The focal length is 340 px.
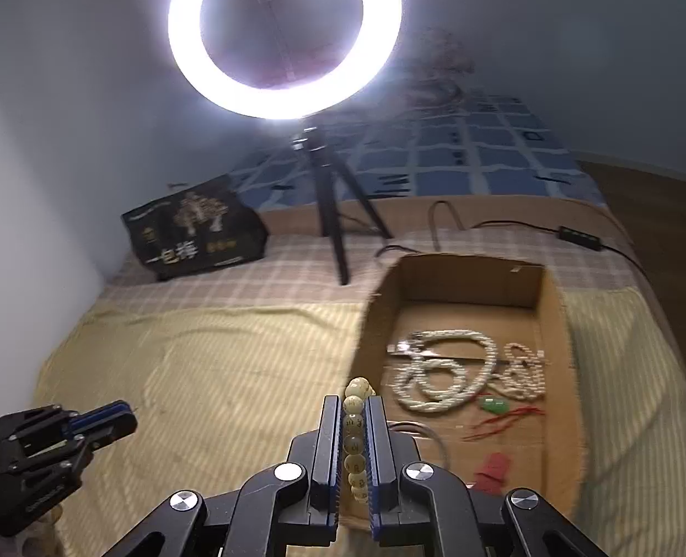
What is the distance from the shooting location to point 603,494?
0.564 feet

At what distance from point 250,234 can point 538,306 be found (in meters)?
0.411

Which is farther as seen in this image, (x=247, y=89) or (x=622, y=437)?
(x=247, y=89)

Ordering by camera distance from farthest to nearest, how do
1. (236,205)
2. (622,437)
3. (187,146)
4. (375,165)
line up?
(187,146), (375,165), (236,205), (622,437)

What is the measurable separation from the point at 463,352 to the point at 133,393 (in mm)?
414

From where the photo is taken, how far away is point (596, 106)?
1131 millimetres

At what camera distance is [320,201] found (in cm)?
44.3

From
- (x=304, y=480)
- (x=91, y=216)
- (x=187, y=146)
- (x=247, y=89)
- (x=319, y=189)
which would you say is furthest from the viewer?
(x=187, y=146)

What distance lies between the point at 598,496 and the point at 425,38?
113.2cm

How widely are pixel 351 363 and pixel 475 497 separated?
0.198 meters

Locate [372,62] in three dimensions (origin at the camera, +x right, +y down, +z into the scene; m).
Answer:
(0.029, -0.231, 0.307)

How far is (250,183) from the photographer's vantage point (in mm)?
881

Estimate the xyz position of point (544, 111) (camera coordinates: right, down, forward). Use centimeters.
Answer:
(92.9, -82.0, 125.8)

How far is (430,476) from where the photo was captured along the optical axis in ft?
0.235

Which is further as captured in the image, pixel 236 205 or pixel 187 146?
pixel 187 146

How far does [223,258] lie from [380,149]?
0.542 m

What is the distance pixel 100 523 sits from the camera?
0.235 metres

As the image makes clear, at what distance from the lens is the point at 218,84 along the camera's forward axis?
0.343 metres

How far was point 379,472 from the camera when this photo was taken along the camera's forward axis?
76 millimetres

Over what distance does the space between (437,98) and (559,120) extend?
31.32 inches

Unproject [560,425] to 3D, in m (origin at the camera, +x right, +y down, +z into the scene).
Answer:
(0.171, 0.110, 0.207)

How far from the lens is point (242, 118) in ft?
3.623

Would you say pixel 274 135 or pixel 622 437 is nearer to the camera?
pixel 622 437
